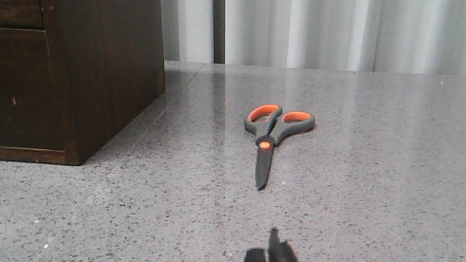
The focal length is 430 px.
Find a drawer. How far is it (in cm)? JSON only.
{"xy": [23, 106], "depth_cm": 35.1}
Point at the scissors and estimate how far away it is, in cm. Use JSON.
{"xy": [270, 130], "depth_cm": 46.9}
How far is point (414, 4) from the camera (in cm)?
73.6
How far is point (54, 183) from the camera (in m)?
0.346
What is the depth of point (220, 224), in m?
0.303
